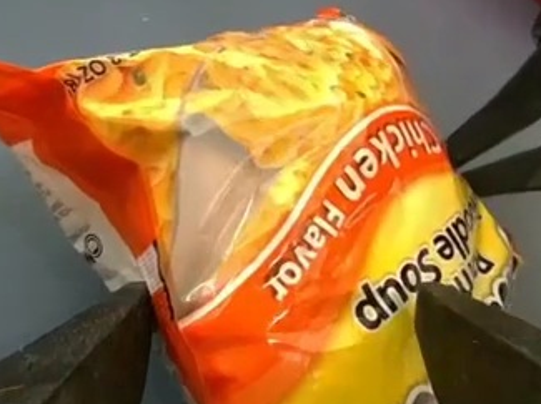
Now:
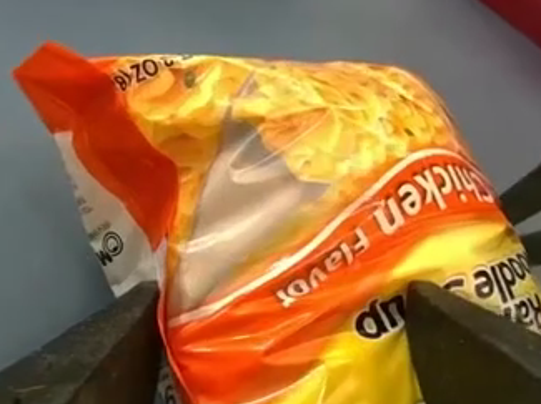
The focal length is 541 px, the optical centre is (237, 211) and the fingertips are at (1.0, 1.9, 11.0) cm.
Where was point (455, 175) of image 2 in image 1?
[406, 130]
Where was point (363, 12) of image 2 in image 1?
out of view
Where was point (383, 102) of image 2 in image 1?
[332, 67]
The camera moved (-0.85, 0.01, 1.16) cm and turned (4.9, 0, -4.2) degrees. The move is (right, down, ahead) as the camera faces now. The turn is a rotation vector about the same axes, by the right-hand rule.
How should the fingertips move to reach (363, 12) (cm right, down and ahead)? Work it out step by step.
Match in image 1: out of view, so can't triangulate
Depth ≈ 23.8 cm
Right of the camera = (x - centre x) × depth / focal length = (363 - 237) × 23.8 / 541 = 5.5 cm
Down from the camera = (y - centre y) × depth / focal length = (12 - 211) × 23.8 / 541 = -8.8 cm
From the fingertips = (right, down, depth) - fingertips = (5.5, -8.8, 23.8) - (1.0, 1.9, 11.0) = (4.5, -10.7, 12.8) cm
Would closing now pinch that exact spot? no
